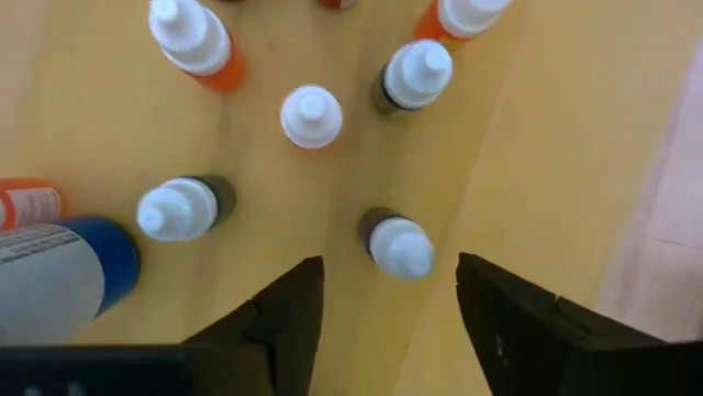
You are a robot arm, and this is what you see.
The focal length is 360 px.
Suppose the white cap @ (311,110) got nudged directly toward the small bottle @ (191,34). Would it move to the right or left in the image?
Left
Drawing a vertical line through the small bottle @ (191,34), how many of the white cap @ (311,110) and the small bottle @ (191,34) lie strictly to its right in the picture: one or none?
One
